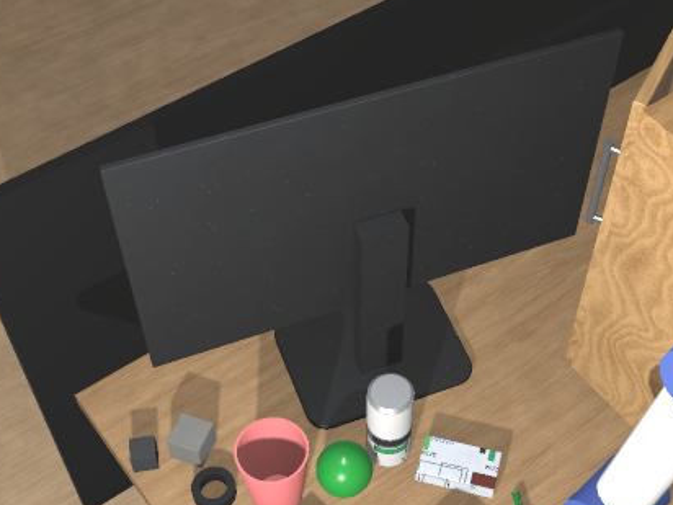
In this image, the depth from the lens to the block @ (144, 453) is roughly 1.37 metres.
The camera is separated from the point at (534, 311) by 1.51 metres.
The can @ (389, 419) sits 1.28 metres from the camera.
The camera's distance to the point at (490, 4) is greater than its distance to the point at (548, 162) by 0.54 metres.
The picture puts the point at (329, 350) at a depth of 1.47 metres.
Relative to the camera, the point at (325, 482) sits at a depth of 1.32 metres.
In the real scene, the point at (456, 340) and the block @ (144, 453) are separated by 0.41 metres, point to point.
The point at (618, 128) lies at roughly 1.71 metres from the camera.
